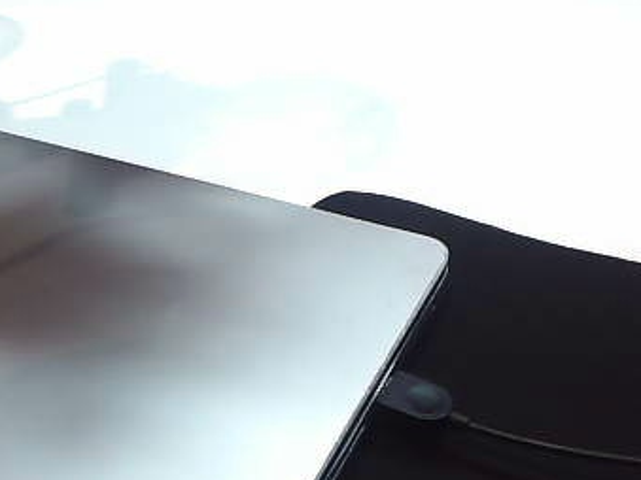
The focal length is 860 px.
How much farther into the scene does the point at (x=299, y=51) lie than the point at (x=632, y=382)? 0.217 m
Please identify which of the point at (x=148, y=14) and the point at (x=74, y=222) is nearest the camera. The point at (x=74, y=222)
Can you tell how far the point at (x=133, y=2) is from the camera? 0.551 m
What's the distance to the point at (x=566, y=288) from the camera position? 0.309 m
Distance from the point at (x=299, y=51) to the point at (x=180, y=125)? 0.102 m
What's the depth to the point at (x=180, y=125)? 0.421 m
